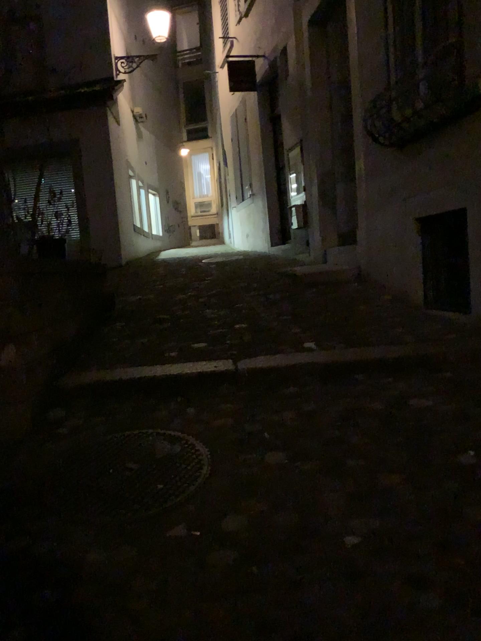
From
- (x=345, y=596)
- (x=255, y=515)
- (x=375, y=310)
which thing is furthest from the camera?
(x=375, y=310)

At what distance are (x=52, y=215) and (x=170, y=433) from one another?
2.66 metres

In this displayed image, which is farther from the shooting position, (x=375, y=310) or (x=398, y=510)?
(x=375, y=310)

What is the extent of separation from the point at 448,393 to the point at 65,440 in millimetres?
1987

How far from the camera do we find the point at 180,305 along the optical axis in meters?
4.69

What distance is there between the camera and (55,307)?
319 centimetres

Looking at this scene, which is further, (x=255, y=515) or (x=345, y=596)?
(x=255, y=515)

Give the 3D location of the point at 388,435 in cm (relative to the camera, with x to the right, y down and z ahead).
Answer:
(69, 57, 247)

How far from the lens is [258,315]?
4.35 metres

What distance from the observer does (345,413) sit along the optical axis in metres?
2.69

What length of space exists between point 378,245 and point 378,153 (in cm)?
83

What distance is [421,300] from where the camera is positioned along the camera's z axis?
4.50 metres

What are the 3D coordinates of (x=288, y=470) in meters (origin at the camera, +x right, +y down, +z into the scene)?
(0.20, 0.66, 2.21)

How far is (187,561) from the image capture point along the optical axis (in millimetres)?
1721

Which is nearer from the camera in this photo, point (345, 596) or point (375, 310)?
point (345, 596)

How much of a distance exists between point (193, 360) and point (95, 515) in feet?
5.00

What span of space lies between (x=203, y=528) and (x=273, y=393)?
3.81 feet

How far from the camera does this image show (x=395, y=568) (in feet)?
5.51

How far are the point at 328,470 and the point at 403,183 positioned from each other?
117 inches

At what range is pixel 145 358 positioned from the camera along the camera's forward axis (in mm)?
3461

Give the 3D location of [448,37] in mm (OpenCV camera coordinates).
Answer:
(1359, -1794, 3439)

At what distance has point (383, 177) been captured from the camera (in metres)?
4.70

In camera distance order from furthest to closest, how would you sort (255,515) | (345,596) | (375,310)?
(375,310), (255,515), (345,596)
